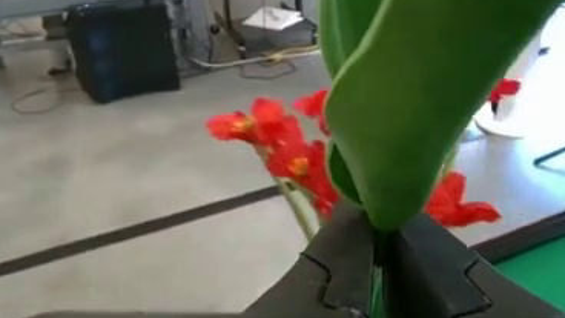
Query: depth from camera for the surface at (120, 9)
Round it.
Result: I'd say 8 feet.
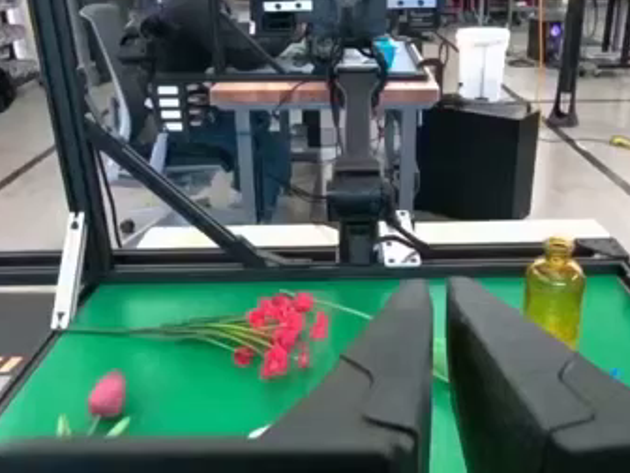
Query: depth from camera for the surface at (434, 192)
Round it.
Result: I'd say 9 feet.
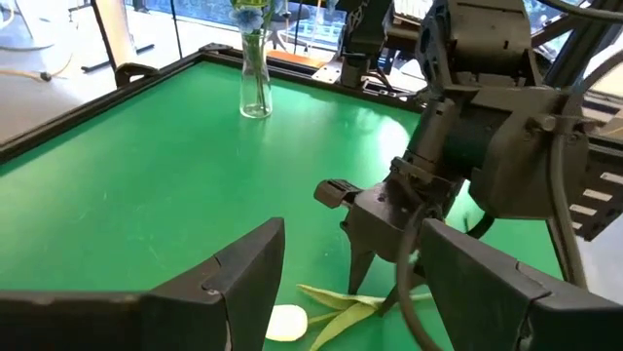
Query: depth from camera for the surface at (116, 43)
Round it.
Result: I'd say 7 feet.
